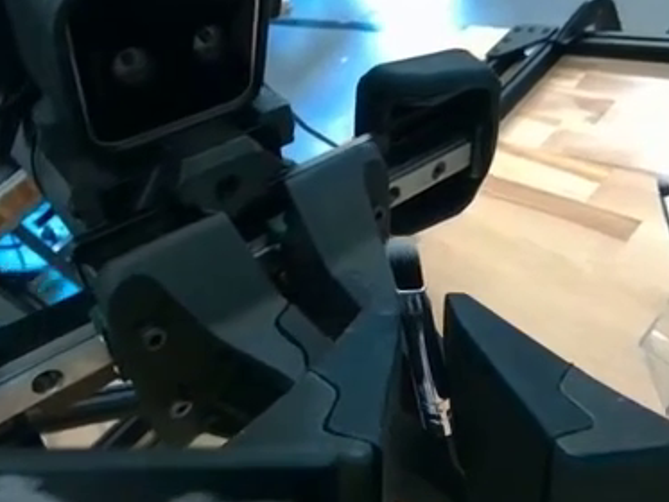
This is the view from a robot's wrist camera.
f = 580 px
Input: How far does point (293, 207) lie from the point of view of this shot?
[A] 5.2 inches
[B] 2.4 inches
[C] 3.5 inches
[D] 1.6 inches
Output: A
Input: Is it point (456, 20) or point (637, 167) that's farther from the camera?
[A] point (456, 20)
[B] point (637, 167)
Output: A
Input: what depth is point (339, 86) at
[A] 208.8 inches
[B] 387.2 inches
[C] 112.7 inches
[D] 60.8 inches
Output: C
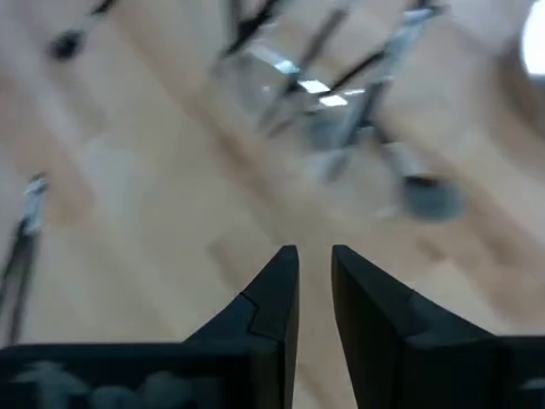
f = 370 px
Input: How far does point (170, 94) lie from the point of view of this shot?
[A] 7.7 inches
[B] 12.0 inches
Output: B
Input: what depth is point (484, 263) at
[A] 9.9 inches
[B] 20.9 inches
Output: A
